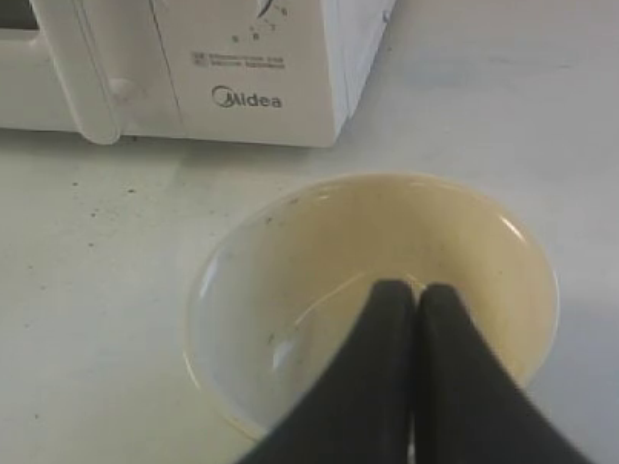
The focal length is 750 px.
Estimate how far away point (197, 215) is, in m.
0.387
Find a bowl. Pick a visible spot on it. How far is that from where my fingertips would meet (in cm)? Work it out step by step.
Where the fingertips would meet: pixel (410, 337), depth ≈ 12.0 cm
Bowl: pixel (278, 300), depth ≈ 30.8 cm
Forward = object depth − fingertip depth = 30.8 − 12.0 = 18.8 cm
Right of the fingertips ≈ -5.4 cm
Down from the fingertips ≈ 3.5 cm
Straight-line distance = √(forward² + right² + down²) = √(18.8² + (-5.4)² + 3.5²) = 19.9 cm
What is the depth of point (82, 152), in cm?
43.9
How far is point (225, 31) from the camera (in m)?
0.350
